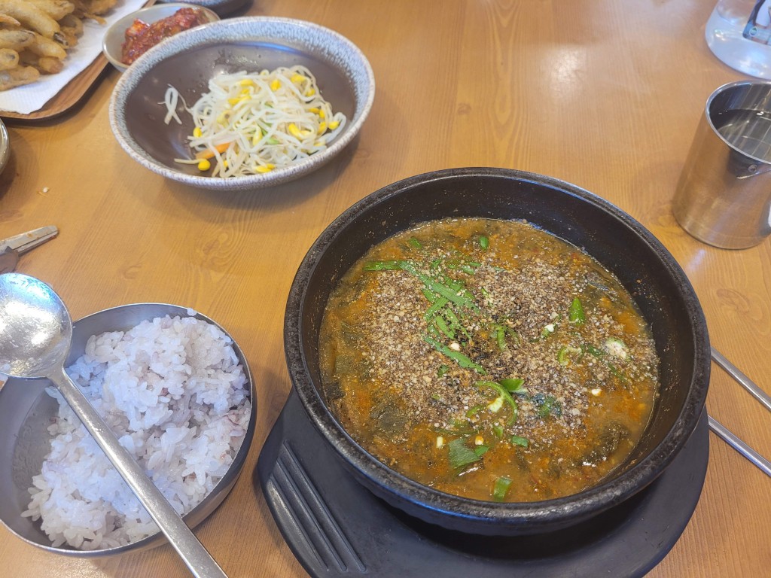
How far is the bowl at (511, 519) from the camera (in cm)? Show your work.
Edge pixels: (283, 351), (710, 351)
Real size ≈ 19.2 cm
Size in the image = 710 - 283 = 427 px
Focal length ≈ 580 px
Distance = focal length × real size / size in the image = 580 × 19.2 / 427 = 26.1 cm
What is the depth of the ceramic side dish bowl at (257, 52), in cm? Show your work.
Edge pixels: (109, 102), (373, 102)
Real size ≈ 17.2 cm
Size in the image = 373 - 109 = 264 px
Distance = focal length × real size / size in the image = 580 × 17.2 / 264 = 37.8 cm
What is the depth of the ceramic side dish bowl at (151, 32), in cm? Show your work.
Edge pixels: (108, 61), (207, 8)
Real size ≈ 8.3 cm
Size in the image = √((207 - 108)² + (61 - 8)²) = 112 px
Distance = focal length × real size / size in the image = 580 × 8.3 / 112 = 43.0 cm
